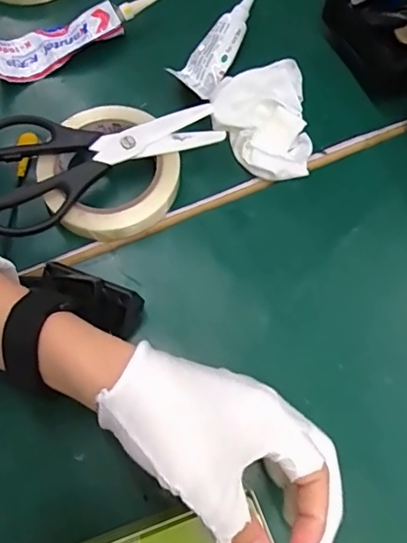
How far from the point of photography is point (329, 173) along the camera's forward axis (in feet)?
1.38

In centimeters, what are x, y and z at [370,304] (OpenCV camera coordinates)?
(11.8, 2.3, 39.0)

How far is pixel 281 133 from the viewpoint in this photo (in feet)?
1.32

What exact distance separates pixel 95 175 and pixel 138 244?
0.06 meters

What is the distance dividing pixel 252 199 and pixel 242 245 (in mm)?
40

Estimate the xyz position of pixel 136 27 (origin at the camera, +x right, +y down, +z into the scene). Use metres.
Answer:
(-0.062, -0.226, 0.470)

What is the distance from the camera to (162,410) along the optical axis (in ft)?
0.84

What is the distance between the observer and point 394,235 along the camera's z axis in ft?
1.34

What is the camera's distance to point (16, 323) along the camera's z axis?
284 millimetres

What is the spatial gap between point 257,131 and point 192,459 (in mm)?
252

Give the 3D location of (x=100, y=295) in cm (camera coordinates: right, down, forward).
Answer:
(-6.6, 1.5, 32.8)

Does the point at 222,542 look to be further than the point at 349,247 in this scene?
No

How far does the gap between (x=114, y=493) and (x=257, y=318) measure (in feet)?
0.50

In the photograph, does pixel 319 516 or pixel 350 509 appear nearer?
pixel 319 516

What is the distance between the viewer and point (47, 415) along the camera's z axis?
0.35 metres

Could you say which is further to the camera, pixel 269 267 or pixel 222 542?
pixel 269 267

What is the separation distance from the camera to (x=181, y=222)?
409 millimetres

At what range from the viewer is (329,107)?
0.46 metres

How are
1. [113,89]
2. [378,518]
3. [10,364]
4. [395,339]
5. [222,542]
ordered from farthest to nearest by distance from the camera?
[113,89], [395,339], [378,518], [10,364], [222,542]

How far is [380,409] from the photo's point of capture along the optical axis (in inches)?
14.42

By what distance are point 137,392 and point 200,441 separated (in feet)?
0.12

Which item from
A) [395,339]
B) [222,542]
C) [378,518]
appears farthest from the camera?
[395,339]
